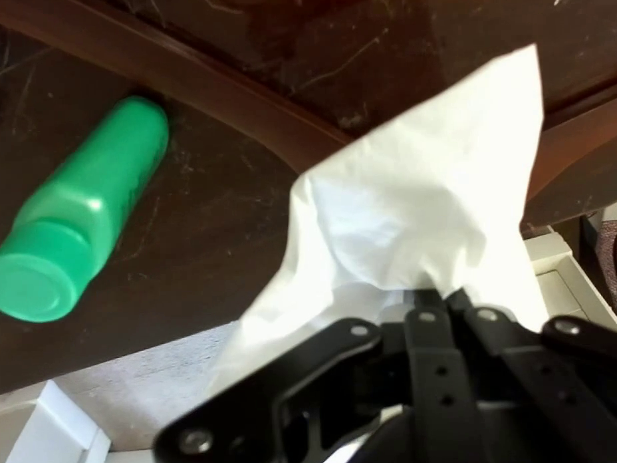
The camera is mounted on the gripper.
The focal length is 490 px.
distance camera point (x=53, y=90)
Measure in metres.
Estimated at 0.196 m.

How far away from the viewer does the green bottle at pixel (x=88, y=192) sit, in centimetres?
Somewhere near 14.3 cm.

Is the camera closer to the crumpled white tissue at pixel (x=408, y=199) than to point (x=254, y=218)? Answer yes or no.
yes

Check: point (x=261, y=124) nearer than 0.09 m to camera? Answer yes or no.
no

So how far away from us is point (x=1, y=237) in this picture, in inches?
Roughly 9.2 in from the viewpoint.

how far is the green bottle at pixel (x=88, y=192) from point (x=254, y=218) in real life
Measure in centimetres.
Somewhere around 9.4 cm.

